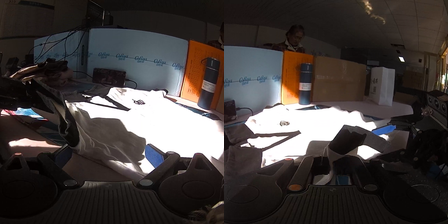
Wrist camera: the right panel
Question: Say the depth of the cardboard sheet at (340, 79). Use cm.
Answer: Depth: 79.3 cm.

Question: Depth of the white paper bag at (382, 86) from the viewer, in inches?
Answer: Its depth is about 31.4 in.

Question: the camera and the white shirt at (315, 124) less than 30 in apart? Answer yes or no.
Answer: yes

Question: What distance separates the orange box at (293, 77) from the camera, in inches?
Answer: It's roughly 24.6 in from the lens.

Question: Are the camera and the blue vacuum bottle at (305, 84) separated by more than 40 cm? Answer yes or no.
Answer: yes

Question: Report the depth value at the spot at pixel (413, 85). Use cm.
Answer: Maybe 416.4 cm.

